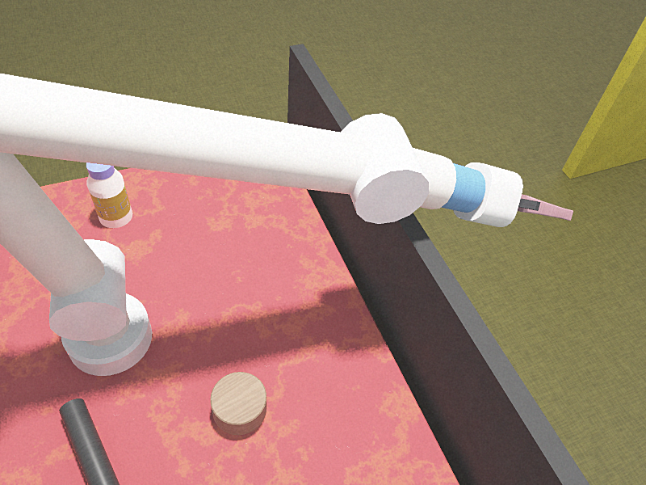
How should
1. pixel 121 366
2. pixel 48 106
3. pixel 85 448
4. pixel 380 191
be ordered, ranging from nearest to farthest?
pixel 48 106 → pixel 380 191 → pixel 85 448 → pixel 121 366

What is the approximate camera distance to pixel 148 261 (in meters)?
0.715

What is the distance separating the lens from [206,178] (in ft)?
2.668

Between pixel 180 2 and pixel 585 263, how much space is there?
185.3cm

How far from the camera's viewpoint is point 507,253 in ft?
5.319

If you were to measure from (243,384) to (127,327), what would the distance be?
0.465 feet

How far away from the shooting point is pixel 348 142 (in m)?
0.487

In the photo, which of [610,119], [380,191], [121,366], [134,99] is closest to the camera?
[134,99]

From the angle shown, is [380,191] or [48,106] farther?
[380,191]

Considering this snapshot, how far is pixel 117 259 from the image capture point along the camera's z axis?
570 millimetres

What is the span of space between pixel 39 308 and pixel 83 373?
107 mm

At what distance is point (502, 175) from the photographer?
57.1cm

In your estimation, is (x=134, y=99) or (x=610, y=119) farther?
(x=610, y=119)

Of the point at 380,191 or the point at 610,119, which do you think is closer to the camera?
the point at 380,191

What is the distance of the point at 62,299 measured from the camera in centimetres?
52.1

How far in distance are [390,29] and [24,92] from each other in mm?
2153

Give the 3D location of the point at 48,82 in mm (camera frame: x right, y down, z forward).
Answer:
(-192, -112, 397)

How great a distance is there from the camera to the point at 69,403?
56.7cm

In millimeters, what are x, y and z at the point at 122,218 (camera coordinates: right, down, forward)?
(-261, -31, 738)

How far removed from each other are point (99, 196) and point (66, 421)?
0.271m

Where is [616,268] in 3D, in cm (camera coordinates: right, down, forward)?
(83.5, 7.5, 161.4)

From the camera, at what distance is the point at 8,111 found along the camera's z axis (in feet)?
1.222

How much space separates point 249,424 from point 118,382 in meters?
0.156
